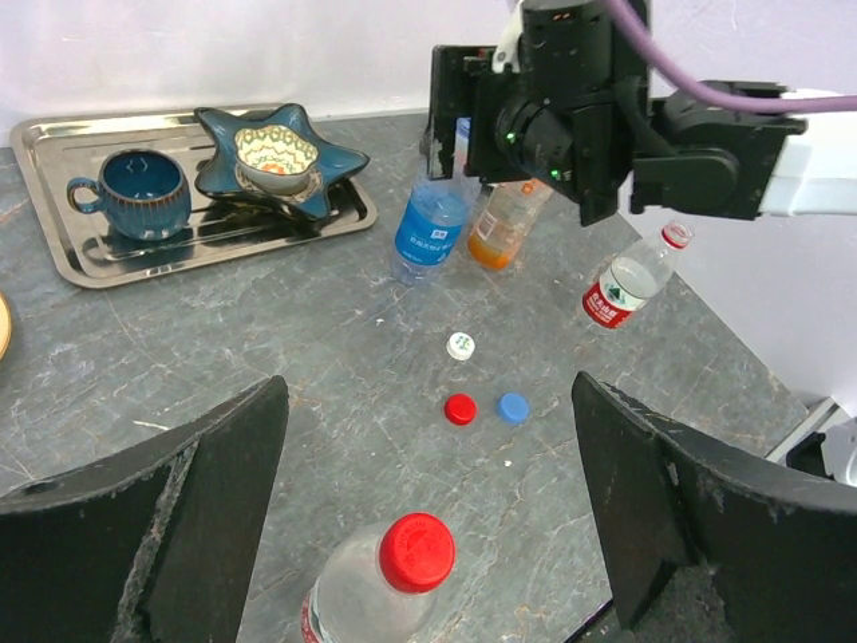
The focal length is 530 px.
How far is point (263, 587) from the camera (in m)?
0.39
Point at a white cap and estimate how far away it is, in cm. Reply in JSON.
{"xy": [459, 347], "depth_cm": 58.2}
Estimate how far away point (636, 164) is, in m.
0.29
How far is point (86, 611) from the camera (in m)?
0.07
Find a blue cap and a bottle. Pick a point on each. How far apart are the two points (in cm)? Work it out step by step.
Blue cap: pixel (513, 407), depth ≈ 55.4 cm
Bottle: pixel (640, 271), depth ≈ 59.2 cm
Difference in the image plane ≈ 21.1 cm
Depth difference = 59.2 − 55.4 = 3.8 cm
Total distance = √(difference in the image plane² + depth difference²) = √(21.1² + 3.8²) = 21.4 cm
